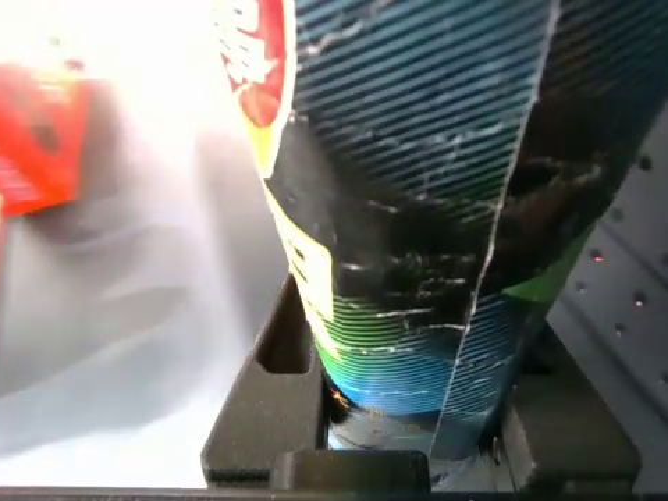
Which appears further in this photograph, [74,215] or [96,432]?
[74,215]

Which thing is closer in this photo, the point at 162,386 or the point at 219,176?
the point at 162,386

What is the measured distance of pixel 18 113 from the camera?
12.21 inches

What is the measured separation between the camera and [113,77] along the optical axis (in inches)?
17.92

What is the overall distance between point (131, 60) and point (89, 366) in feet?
1.131

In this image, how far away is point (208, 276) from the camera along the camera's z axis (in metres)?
0.282

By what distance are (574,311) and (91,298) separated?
0.275 metres

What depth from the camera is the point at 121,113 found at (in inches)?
16.18

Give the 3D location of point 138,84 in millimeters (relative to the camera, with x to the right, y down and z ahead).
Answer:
(-184, -158, 440)

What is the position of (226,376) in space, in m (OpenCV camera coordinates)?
(-0.055, 0.065, 0.239)

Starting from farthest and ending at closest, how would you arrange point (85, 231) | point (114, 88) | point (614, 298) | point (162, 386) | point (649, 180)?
point (114, 88) → point (85, 231) → point (162, 386) → point (614, 298) → point (649, 180)

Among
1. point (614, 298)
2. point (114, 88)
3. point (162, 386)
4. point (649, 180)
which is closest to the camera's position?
point (649, 180)

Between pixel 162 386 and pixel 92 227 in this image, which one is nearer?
pixel 162 386

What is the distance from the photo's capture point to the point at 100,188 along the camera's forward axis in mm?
350

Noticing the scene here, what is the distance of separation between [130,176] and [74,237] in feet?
0.204

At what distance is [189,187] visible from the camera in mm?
335

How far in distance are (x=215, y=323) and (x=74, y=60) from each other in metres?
0.365

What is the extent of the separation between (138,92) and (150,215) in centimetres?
17.0

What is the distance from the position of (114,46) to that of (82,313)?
347 millimetres

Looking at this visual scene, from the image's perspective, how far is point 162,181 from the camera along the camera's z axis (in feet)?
1.127

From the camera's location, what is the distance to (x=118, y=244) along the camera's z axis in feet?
1.019

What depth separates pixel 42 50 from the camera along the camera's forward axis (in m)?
0.398

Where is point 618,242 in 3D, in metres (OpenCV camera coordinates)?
(0.117, -0.003, 0.178)
